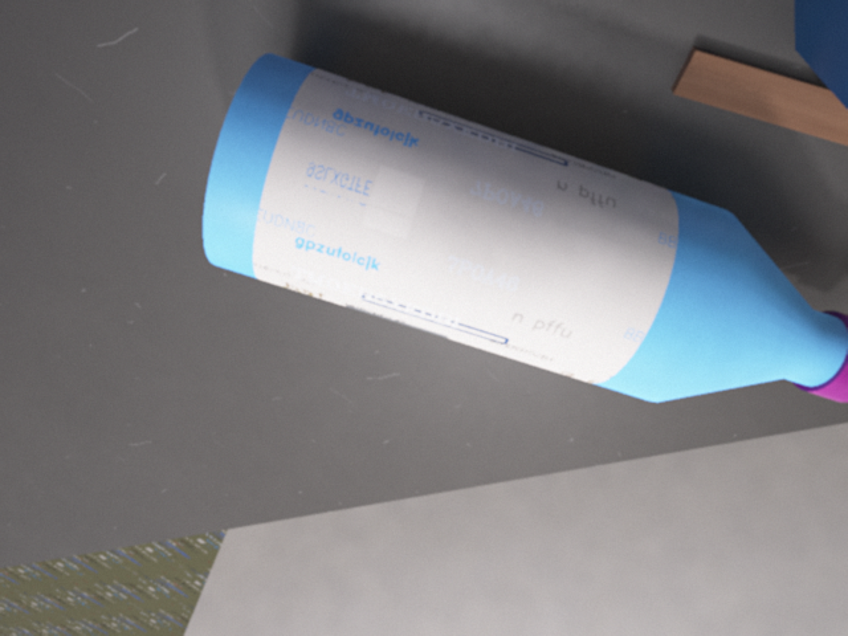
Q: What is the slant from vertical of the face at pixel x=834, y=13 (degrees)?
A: 0
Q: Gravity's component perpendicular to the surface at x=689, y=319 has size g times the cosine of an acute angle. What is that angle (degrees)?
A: 28
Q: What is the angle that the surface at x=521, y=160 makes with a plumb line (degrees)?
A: 8
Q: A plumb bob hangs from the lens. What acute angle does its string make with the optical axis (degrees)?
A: 43
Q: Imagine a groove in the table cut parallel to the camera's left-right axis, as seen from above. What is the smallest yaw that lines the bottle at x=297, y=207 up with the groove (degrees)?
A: 16
